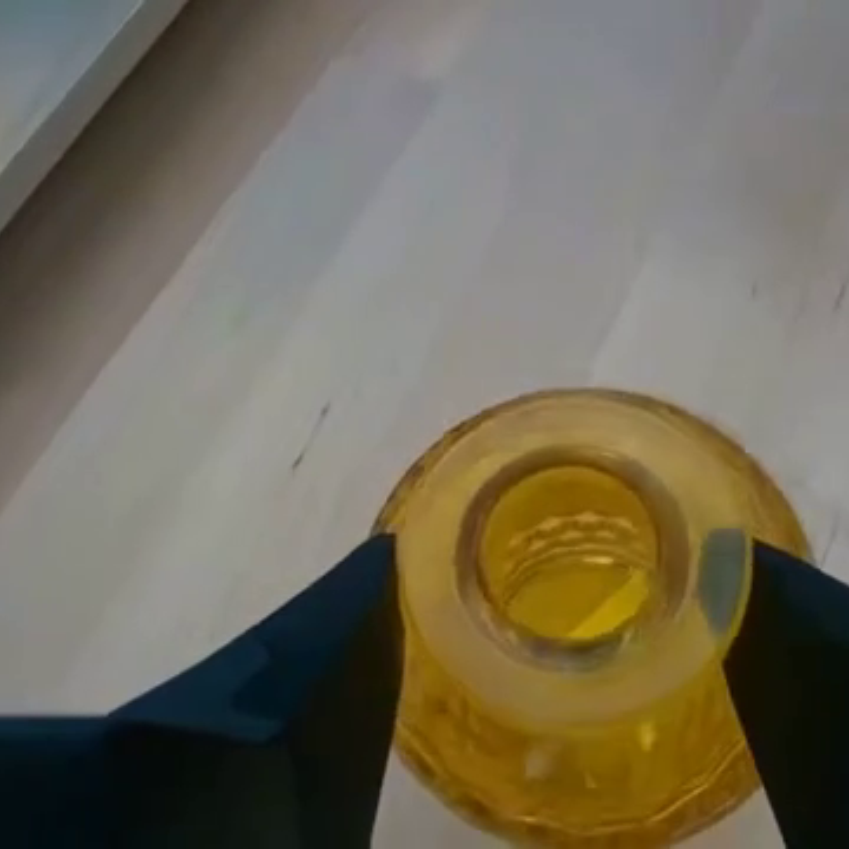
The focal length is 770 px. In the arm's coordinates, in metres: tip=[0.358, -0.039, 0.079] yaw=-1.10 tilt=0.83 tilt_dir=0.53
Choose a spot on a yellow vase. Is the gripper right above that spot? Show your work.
Yellow vase: at (562, 510)
Going straight down, the gripper lands at: (558, 565)
Gap right in the image ≈ 0.000 m
Gap up in the image ≈ 0.007 m
Image right, in the arm's axes = (cos(yaw), sin(yaw)) = (cos(-1.10), sin(-1.10)) = (0.454, -0.891)
Image up, in the arm's axes = (-sin(yaw), cos(yaw)) = (0.891, 0.454)
Move = gap right × image right + gap up × image up = 0.000 × (0.454, -0.891) + 0.007 × (0.891, 0.454) = (0.006, 0.003) m
Target = tip + move = (0.358, -0.039) + (0.006, 0.003) = (0.364, -0.036) m
Distance to move = √(0.006² + 0.003²) = 0.007 m
Lined up (within 0.02 m)? 0.007 < 0.02, so yes
